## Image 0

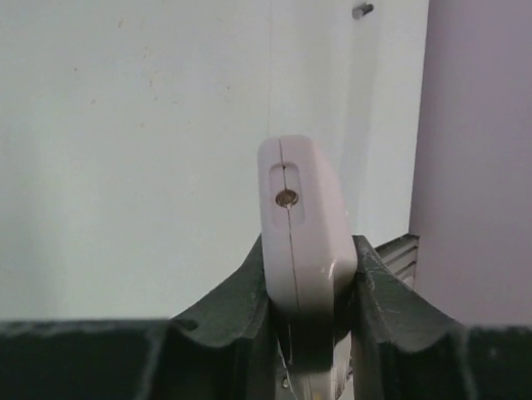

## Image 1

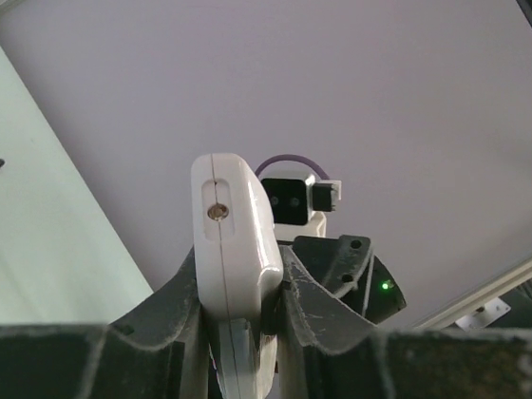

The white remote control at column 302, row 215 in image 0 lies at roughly 10.2 cm from the camera.
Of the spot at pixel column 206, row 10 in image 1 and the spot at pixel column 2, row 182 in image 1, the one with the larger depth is the spot at pixel column 206, row 10 in image 1.
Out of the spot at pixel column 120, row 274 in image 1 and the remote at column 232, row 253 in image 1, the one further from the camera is the spot at pixel column 120, row 274 in image 1.
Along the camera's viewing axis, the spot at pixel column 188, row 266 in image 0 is 35.1 cm out.
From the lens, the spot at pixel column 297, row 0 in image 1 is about 83.1 cm away.
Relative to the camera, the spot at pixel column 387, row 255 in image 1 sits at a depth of 85.2 cm.
